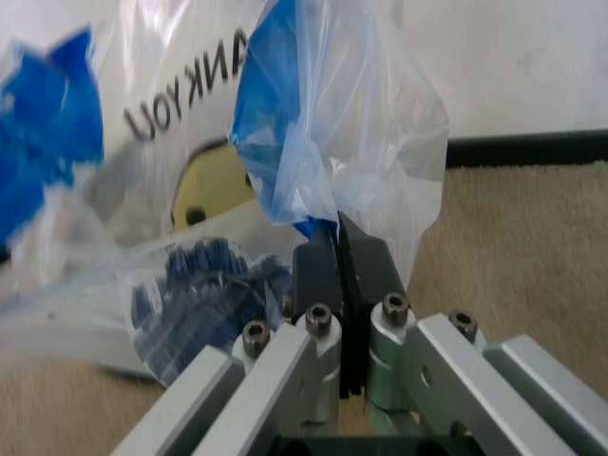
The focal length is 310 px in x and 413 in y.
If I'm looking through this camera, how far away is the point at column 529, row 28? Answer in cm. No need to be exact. Approximately 49cm.
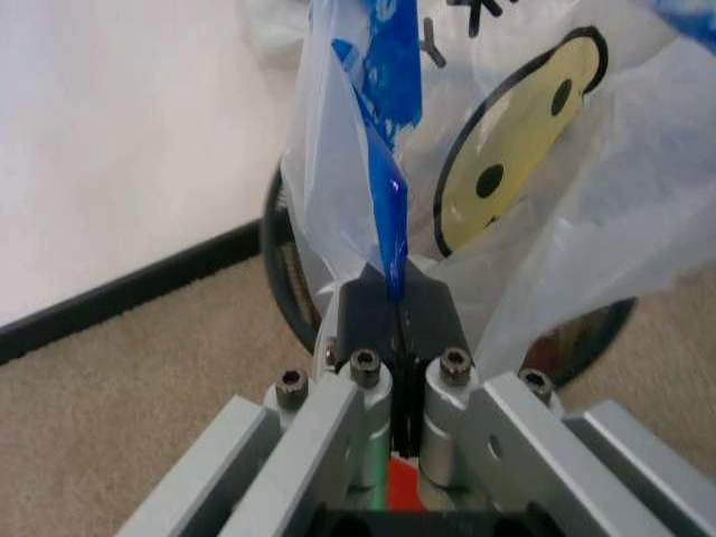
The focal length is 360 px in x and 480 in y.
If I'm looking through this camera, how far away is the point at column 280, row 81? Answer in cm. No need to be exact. Approximately 49cm.
